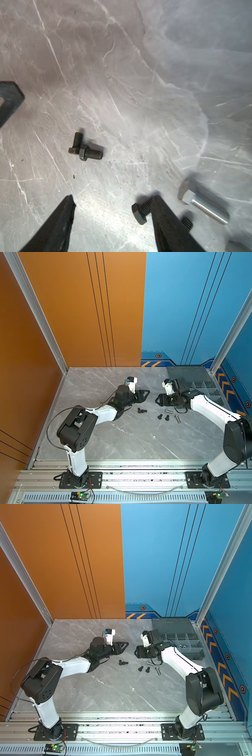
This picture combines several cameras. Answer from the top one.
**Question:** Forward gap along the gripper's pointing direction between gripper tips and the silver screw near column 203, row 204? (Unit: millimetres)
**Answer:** 38

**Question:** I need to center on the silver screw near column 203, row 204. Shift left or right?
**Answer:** right

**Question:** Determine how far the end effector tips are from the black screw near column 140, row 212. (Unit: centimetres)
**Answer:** 10.8

